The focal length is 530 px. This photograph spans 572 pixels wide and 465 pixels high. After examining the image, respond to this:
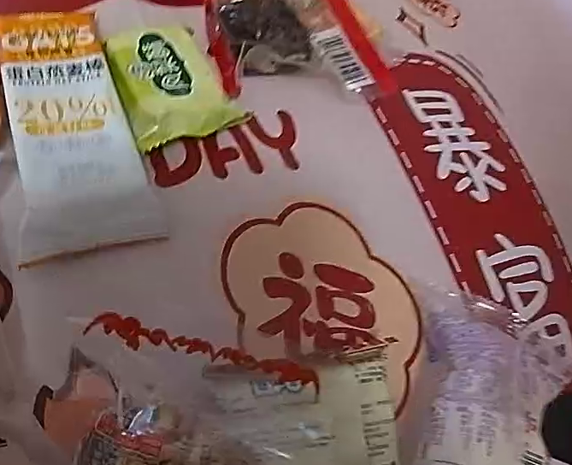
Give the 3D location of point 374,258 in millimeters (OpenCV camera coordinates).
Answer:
(37, 10, 217)

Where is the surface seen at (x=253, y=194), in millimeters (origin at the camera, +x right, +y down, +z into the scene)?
(-13, -15, 211)

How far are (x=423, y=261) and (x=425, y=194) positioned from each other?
0.120 feet

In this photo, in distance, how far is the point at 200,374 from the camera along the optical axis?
0.169 meters

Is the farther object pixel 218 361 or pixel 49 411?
pixel 218 361

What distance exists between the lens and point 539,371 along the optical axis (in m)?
0.180

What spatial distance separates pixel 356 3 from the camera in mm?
309

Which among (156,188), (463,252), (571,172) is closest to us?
(156,188)

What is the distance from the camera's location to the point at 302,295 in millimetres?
197

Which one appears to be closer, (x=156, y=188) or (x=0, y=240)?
(x=0, y=240)

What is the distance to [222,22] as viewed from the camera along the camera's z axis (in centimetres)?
23.4

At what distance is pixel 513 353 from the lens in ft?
0.590

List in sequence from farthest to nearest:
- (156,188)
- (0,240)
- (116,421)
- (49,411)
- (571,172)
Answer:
1. (571,172)
2. (156,188)
3. (0,240)
4. (49,411)
5. (116,421)

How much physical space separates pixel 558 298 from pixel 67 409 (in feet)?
0.787

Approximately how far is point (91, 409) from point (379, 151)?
0.564 feet

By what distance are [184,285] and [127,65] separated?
0.313 feet

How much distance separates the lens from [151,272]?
0.593 feet

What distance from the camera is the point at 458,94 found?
0.975ft

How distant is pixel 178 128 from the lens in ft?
0.654

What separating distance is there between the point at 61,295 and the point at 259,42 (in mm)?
142

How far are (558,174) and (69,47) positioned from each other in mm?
280

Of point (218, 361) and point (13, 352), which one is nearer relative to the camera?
point (13, 352)

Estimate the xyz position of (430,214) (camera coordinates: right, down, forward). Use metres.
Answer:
(0.068, -0.011, 0.241)
